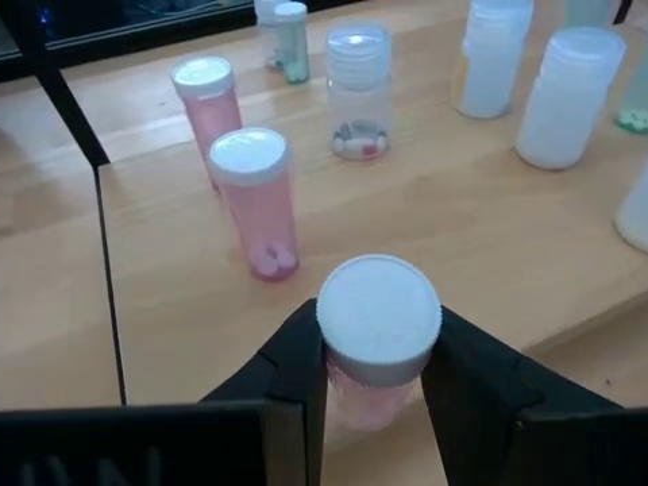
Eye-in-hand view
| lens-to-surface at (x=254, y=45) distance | 452 mm |
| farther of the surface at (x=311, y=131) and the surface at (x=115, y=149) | the surface at (x=115, y=149) |
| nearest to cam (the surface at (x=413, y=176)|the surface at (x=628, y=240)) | the surface at (x=628, y=240) |
